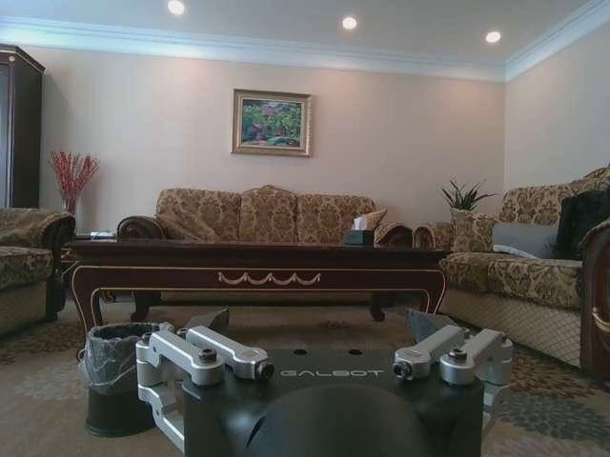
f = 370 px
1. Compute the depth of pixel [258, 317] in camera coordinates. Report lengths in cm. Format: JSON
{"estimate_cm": 247}
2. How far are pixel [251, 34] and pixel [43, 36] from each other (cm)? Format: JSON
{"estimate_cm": 196}
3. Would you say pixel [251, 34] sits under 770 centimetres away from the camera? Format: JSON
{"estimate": true}
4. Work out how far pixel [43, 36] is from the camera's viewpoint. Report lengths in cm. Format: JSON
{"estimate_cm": 351}
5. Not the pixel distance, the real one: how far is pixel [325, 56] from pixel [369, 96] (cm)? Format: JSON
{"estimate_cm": 61}
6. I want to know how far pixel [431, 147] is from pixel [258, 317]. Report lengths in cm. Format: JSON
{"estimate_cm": 269}
